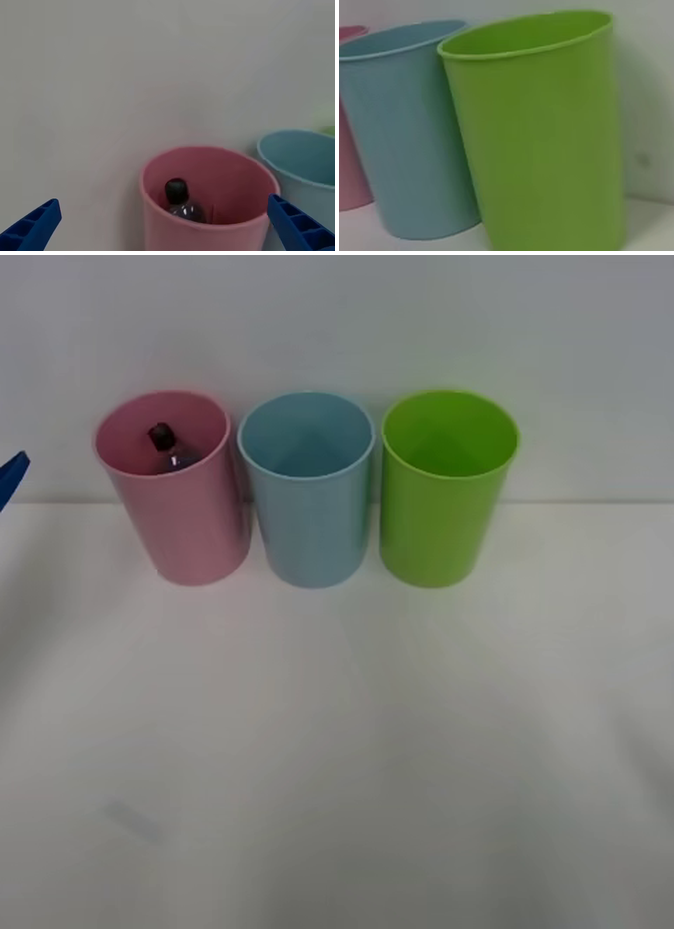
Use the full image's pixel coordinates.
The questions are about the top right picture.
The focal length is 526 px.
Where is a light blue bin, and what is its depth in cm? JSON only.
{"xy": [407, 132], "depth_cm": 54.6}
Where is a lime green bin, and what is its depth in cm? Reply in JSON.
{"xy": [545, 145], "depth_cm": 44.6}
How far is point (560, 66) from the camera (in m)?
0.416
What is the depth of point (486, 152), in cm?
47.7
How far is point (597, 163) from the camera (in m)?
0.467
